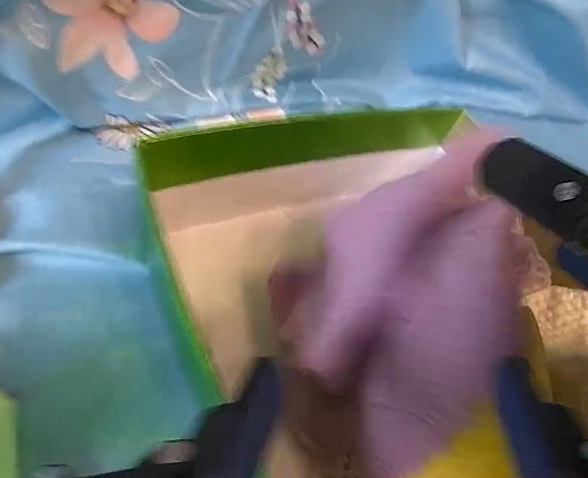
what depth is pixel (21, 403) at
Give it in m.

Roughly 0.174 m from the viewpoint.

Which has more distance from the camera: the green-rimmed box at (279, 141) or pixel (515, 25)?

Pixel (515, 25), by depth.

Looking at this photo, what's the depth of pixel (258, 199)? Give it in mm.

Its depth is about 253 mm.

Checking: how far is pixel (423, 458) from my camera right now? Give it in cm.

It's 13.6 cm away.

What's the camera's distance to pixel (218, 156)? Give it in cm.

Roughly 21.2 cm from the viewpoint.

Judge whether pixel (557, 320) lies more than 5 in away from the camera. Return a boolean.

True

